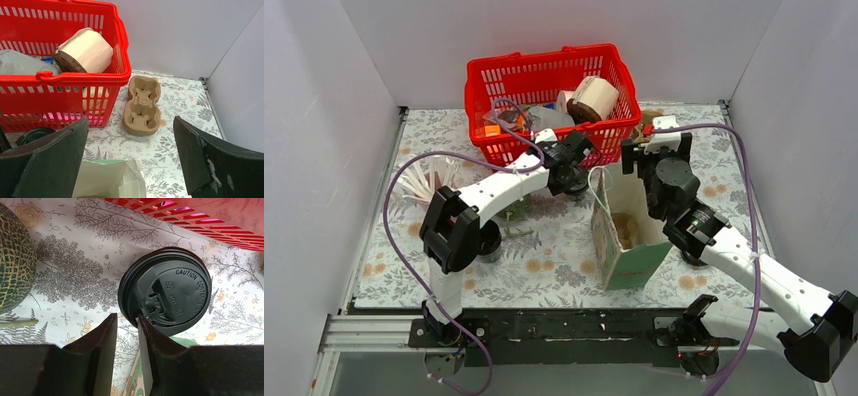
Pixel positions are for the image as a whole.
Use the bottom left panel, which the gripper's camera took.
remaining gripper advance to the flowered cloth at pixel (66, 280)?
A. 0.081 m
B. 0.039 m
A
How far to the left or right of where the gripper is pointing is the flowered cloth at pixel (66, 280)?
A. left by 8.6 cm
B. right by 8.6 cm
A
